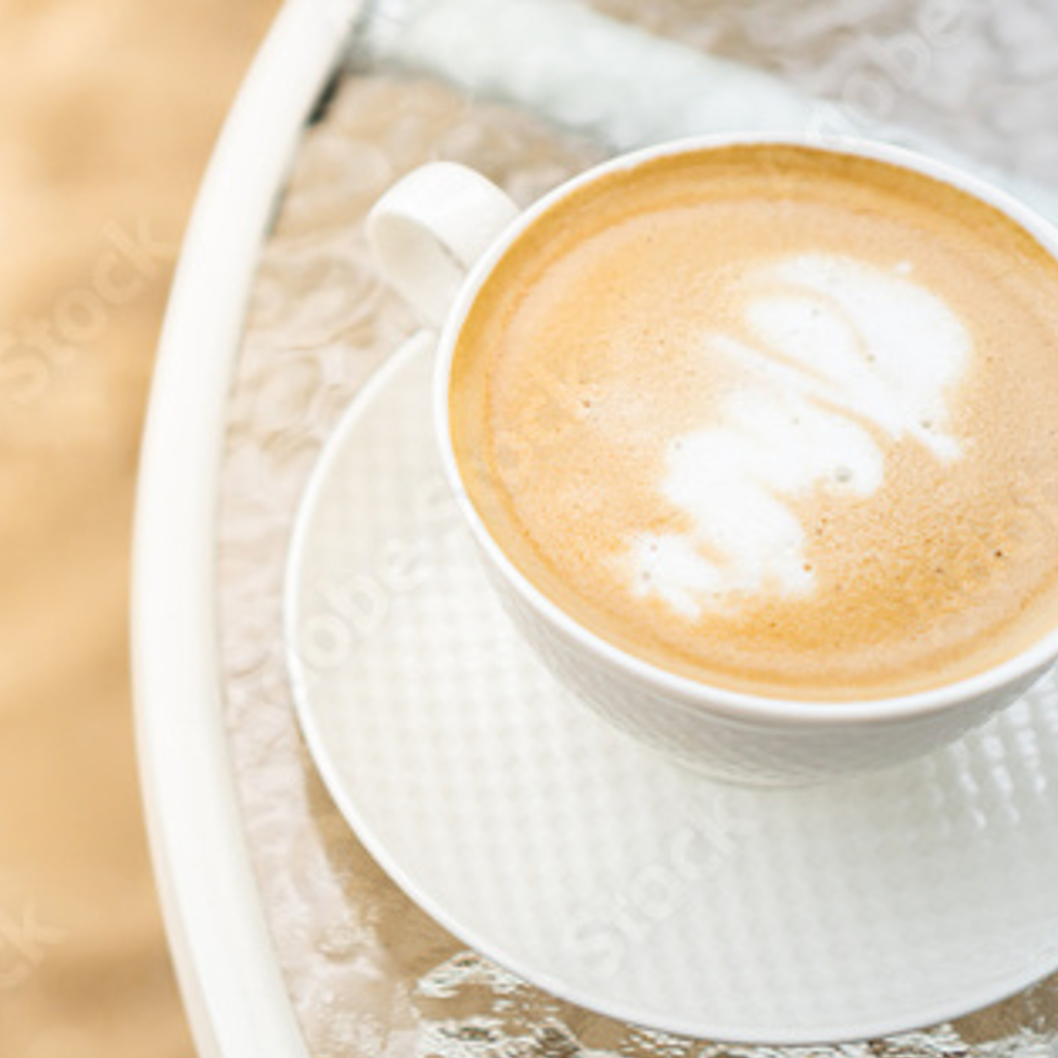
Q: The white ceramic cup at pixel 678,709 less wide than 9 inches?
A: yep
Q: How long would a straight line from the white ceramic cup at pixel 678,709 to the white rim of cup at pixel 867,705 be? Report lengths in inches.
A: 1.0 inches
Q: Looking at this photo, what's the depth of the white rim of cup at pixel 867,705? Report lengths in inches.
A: 12.8 inches
